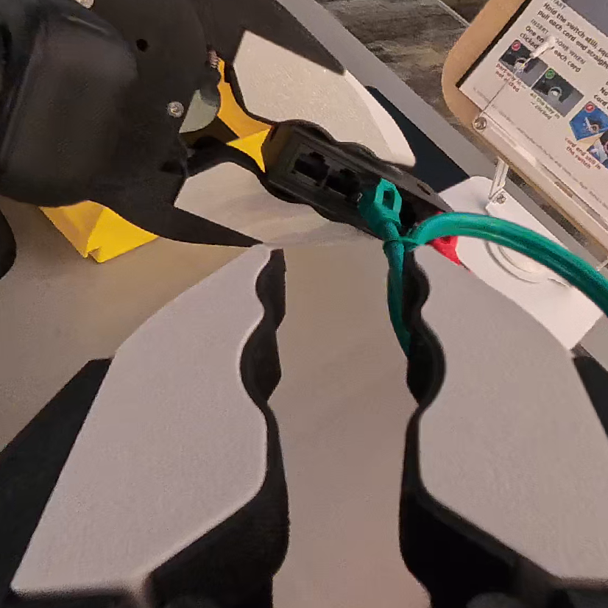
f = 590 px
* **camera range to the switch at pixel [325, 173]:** 232 mm
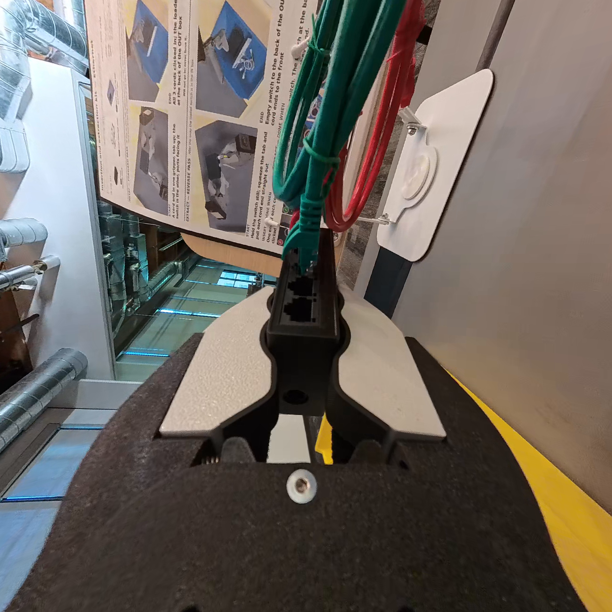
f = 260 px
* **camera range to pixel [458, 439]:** 62 mm
